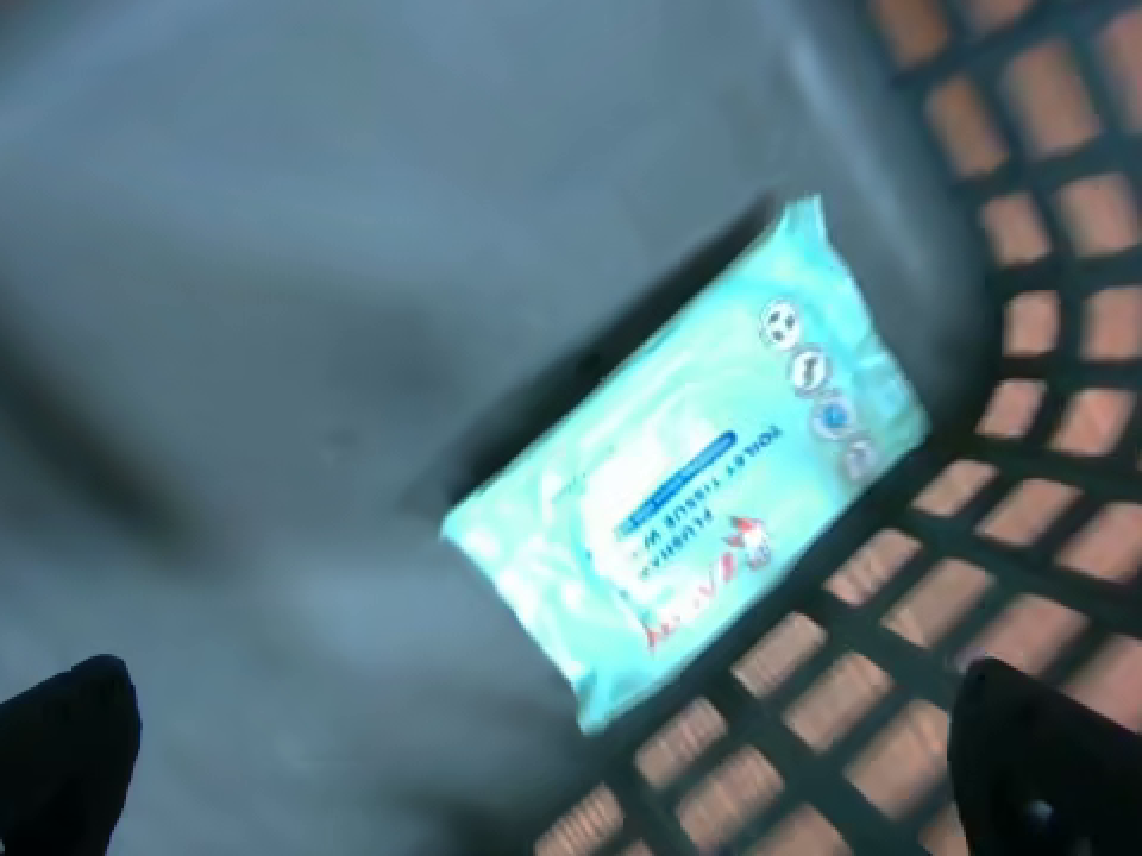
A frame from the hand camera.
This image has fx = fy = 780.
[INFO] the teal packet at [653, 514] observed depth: 8.0 in.
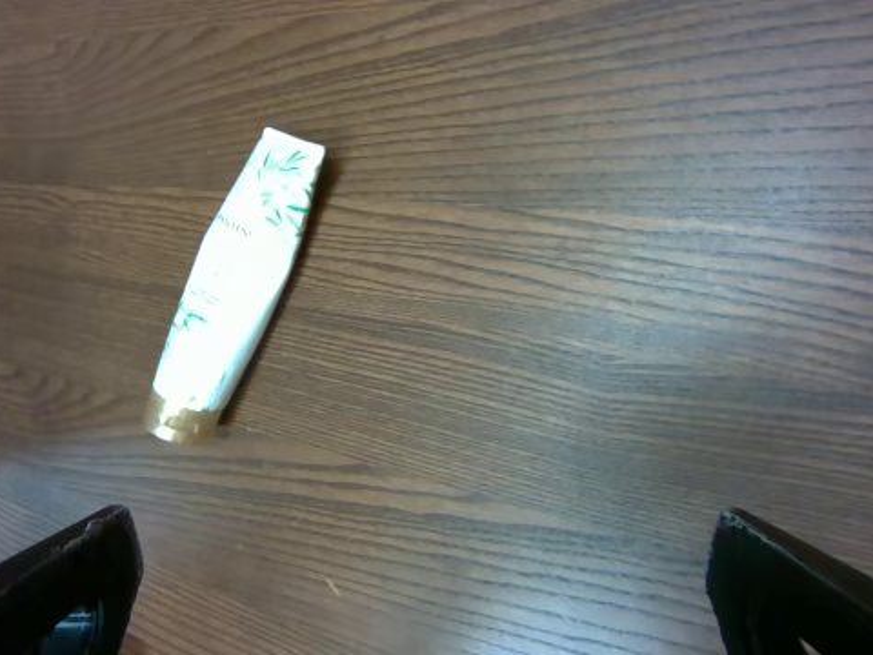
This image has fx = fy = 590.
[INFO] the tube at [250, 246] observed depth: 14.6 in.
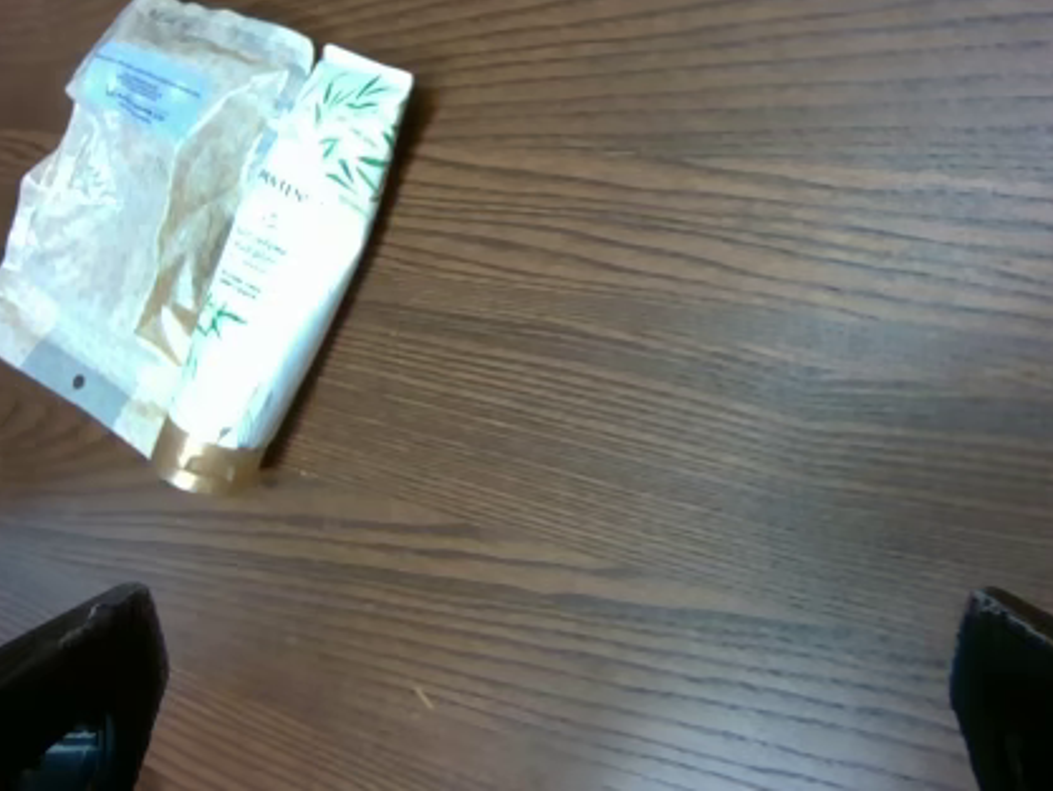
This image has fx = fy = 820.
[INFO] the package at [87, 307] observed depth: 16.7 in.
